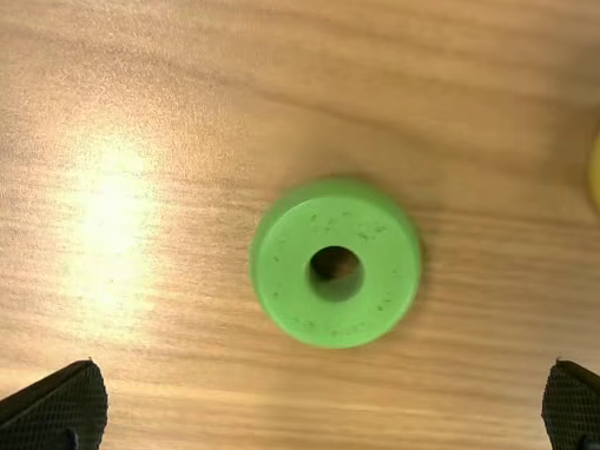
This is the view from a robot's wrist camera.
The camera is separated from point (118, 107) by 14.9 cm.
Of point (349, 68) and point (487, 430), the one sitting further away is point (487, 430).
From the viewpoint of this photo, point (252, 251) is 14.3 cm away.
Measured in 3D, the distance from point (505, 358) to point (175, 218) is 12.6 cm.
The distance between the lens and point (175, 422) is 17.3 cm.
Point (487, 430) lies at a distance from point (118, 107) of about 17.2 cm.
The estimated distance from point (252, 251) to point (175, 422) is 7.9 cm.
